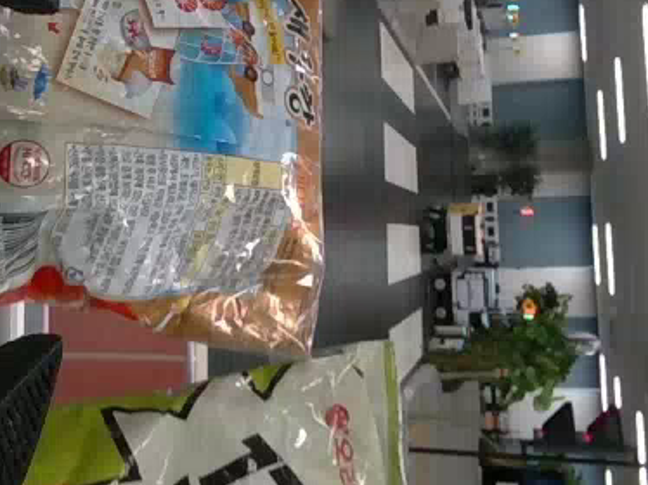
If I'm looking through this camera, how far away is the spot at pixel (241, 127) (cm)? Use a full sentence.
In this image, the depth of the spot at pixel (241, 127) is roughly 25.3 centimetres.

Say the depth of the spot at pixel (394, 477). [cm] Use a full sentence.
The spot at pixel (394, 477) has a depth from the camera of 28.9 centimetres.

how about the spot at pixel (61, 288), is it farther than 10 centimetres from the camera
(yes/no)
yes

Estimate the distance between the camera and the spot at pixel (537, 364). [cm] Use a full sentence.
The z-distance from the camera to the spot at pixel (537, 364) is 683.3 centimetres.

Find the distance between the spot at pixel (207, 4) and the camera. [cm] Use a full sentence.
The depth of the spot at pixel (207, 4) is 25.2 centimetres.

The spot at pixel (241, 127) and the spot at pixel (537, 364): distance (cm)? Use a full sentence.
The direct distance between the spot at pixel (241, 127) and the spot at pixel (537, 364) works out to 702.3 centimetres.

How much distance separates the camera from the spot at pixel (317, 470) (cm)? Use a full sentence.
The spot at pixel (317, 470) has a depth from the camera of 27.4 centimetres.

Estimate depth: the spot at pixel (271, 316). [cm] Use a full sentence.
In camera coordinates, the spot at pixel (271, 316) has a depth of 28.5 centimetres.

